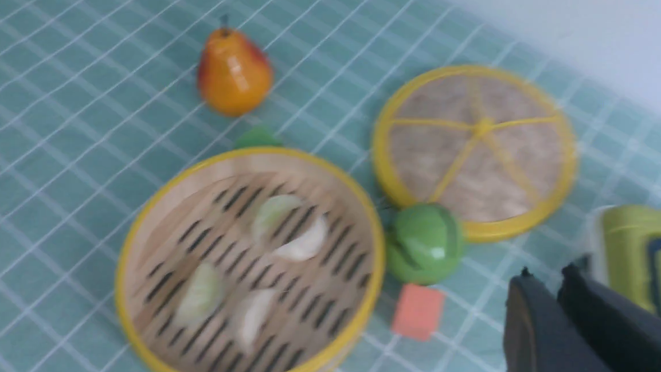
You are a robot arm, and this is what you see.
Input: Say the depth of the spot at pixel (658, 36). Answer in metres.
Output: Somewhere near 0.556 metres.
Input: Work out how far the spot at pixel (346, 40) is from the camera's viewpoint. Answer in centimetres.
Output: 65.5 centimetres.
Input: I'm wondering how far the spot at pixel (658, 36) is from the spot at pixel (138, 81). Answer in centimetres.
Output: Just about 58.8 centimetres.
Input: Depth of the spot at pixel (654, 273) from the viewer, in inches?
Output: About 16.5 inches from the camera.
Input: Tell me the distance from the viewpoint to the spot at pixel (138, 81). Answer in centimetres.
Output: It's 62.8 centimetres away.
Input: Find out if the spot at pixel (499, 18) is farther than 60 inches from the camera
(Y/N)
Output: N.
